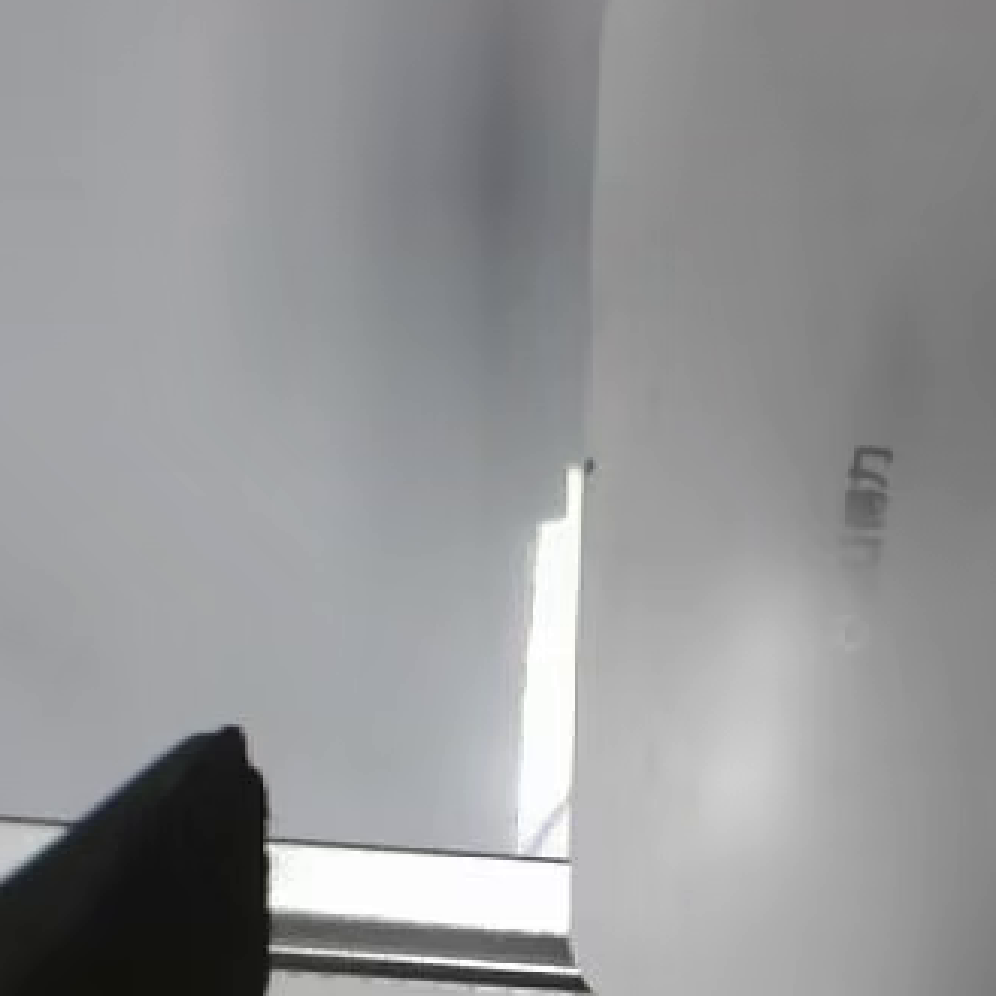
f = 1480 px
Looking at the image, is the eraser near (867, 295) situated on the gripper's left or right? Right.
Tell me how much farther the gripper must advance to line up with the eraser near (867, 295). 55 mm.
